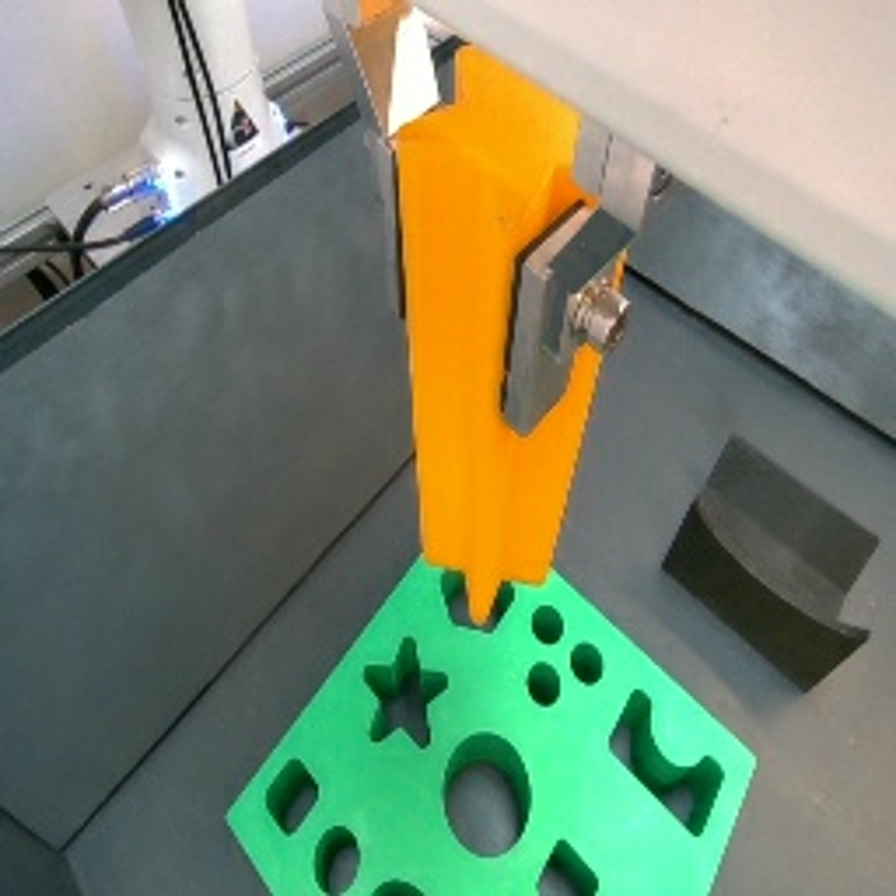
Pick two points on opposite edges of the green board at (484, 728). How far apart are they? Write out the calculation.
Actual size: about 27.6 cm
Edges: (288, 728), (726, 728)
Size in pixels = 726 - 288 = 438 px
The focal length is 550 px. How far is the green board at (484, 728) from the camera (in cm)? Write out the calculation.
Distance from the camera = focal length * actual size / size in pixels = 550 * 27.6 / 438 = 34.7 cm
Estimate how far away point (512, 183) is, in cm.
12.5
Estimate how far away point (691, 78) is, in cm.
6.9
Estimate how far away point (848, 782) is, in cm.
37.2
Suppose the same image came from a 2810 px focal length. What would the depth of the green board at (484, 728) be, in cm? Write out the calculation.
Distance from the camera = focal length * actual size / size in pixels = 2810 * 27.6 / 438 = 177.1 cm
